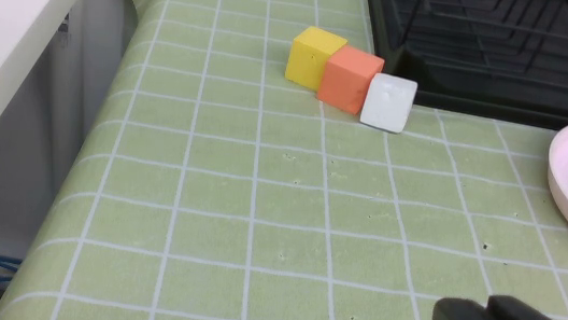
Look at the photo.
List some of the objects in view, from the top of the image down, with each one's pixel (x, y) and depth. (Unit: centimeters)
yellow cube: [310, 52], 51.8 cm
orange cube: [348, 75], 49.8 cm
white cube: [388, 102], 48.8 cm

